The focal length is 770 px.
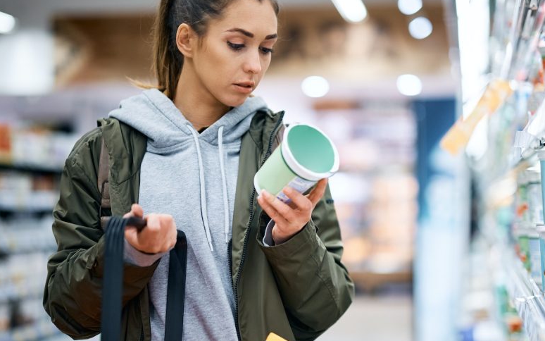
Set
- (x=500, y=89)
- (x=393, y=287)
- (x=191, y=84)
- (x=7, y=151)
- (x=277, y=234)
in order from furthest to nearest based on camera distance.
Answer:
(x=393, y=287) → (x=7, y=151) → (x=500, y=89) → (x=191, y=84) → (x=277, y=234)

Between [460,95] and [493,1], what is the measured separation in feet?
7.86

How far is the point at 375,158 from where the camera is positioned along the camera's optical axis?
45.3 ft

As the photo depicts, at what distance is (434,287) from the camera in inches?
294

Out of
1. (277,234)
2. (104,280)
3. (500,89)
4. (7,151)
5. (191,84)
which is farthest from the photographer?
(7,151)

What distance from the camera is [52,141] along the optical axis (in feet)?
22.2

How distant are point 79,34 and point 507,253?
756 cm

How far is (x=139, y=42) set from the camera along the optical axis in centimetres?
945

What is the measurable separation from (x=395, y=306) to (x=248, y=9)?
11.1 m

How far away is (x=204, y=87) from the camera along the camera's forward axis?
1743 millimetres

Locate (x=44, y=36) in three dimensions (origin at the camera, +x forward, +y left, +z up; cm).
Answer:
(962, 279, 164)

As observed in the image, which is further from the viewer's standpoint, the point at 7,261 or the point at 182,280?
the point at 7,261

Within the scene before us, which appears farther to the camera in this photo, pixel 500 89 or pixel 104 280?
pixel 500 89

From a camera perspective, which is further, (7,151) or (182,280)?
(7,151)

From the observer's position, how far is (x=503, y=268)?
3.12 m

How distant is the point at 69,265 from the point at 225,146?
410 mm

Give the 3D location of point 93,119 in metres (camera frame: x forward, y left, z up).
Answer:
(11.49, 2.64, 0.75)

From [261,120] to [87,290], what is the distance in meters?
0.53

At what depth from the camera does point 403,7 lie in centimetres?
761

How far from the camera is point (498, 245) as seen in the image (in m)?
3.80

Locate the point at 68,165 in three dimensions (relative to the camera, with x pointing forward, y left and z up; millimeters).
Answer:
(1619, 423, 9)

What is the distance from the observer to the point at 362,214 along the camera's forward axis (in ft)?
44.9

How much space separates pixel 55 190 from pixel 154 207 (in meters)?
5.50
